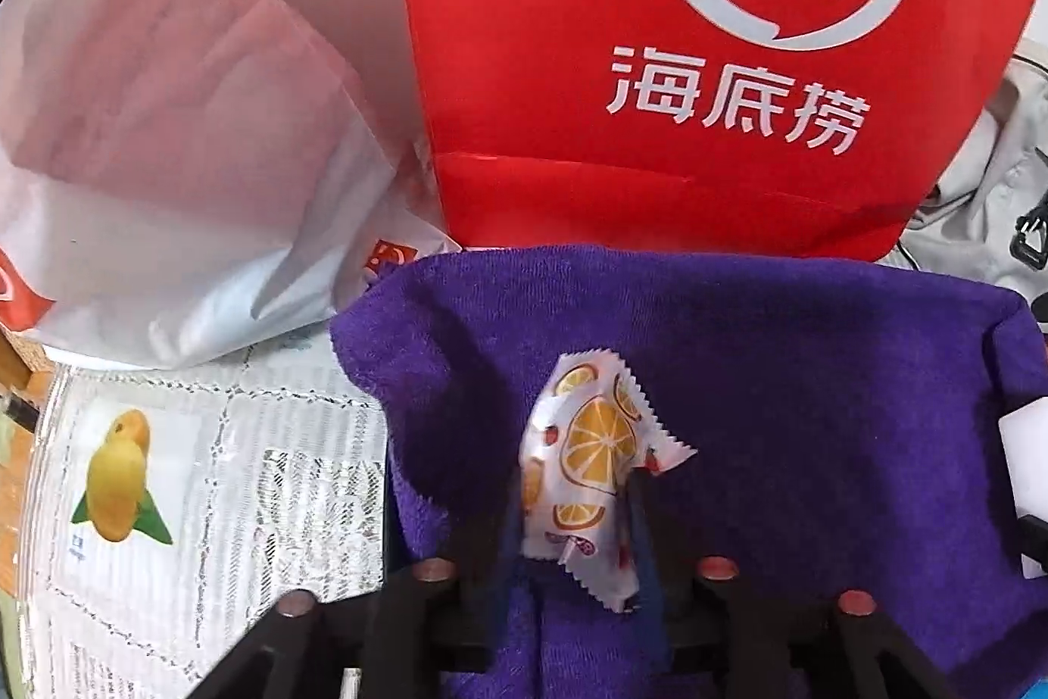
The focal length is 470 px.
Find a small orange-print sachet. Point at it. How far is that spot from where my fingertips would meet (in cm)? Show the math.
Where the fingertips would meet: pixel (572, 483), depth ≈ 13.1 cm
Small orange-print sachet: pixel (582, 443), depth ≈ 11.7 cm
Forward = object depth - fingertip depth = 11.7 - 13.1 = -1.4 cm
Right of the fingertips ≈ 0.3 cm
Down from the fingertips ≈ -1.4 cm
Straight-line distance = sqrt(forward^2 + right^2 + down^2) = sqrt((-1.4)^2 + 0.3^2 + (-1.4)^2) = 2.0 cm
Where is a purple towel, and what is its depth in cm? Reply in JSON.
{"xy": [809, 397], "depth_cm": 17.7}
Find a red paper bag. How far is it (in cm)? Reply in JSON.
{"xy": [696, 49], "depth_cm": 11.8}
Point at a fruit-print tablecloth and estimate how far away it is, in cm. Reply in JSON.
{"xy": [188, 481], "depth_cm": 13.7}
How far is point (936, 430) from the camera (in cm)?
17.5
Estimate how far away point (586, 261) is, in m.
0.158
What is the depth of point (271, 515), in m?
0.139
